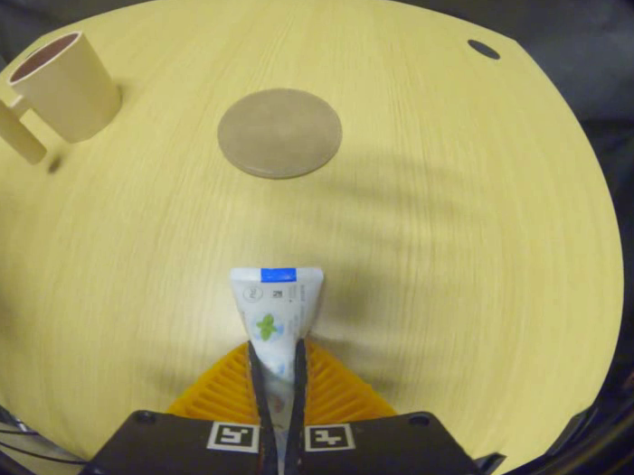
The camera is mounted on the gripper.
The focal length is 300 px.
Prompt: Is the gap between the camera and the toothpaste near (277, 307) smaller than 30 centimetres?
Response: Yep

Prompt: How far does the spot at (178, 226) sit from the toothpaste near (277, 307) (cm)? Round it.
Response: 8 centimetres or so.

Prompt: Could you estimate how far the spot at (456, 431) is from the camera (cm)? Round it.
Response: 13 centimetres from the camera.

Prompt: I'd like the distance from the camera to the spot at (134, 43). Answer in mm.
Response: Maybe 244 millimetres.

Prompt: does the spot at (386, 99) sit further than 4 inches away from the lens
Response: Yep

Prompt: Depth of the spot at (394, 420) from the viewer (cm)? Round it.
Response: Around 7 centimetres.

